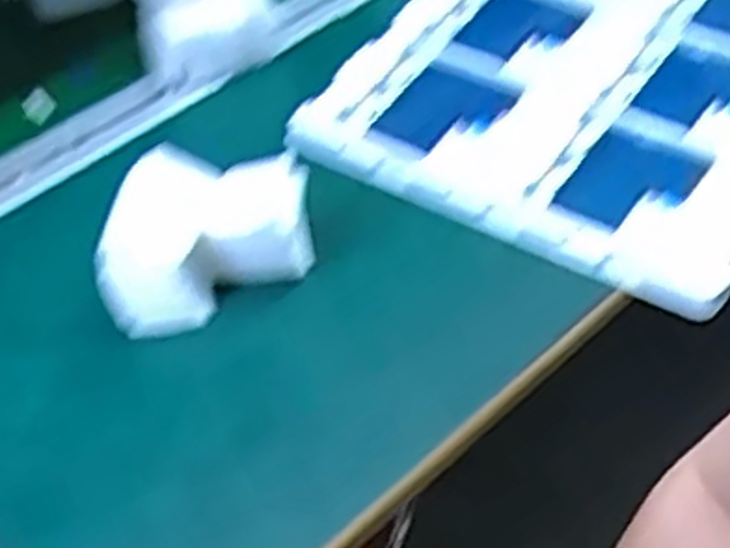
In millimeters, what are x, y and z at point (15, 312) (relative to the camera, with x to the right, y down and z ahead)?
(-191, 22, 587)

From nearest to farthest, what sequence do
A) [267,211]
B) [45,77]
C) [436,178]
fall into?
[267,211] < [436,178] < [45,77]

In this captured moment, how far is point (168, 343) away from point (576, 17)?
36.1 centimetres

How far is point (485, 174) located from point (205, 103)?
0.639 feet

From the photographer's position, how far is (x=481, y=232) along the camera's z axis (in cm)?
59.1

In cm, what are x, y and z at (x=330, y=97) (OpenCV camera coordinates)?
(-2.0, -10.8, 64.7)

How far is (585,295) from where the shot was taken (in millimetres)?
558

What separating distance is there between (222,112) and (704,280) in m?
0.329

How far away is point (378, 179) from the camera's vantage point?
0.616 m

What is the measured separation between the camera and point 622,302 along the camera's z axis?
559 mm

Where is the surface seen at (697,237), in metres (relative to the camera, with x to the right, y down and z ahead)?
(0.186, -0.021, 0.573)

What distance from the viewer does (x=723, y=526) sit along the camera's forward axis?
448 mm

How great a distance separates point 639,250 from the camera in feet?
1.867

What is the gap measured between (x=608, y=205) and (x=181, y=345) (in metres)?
0.252

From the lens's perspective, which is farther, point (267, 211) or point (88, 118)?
point (88, 118)

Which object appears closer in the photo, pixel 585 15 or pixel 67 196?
pixel 67 196

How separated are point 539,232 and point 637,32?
0.619 ft

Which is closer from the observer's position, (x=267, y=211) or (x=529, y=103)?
(x=267, y=211)

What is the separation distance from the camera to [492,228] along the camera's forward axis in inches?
23.30

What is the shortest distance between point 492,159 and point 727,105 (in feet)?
0.520

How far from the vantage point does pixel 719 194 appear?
1.953ft

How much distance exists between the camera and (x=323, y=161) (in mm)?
628

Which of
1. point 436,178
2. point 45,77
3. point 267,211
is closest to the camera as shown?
point 267,211
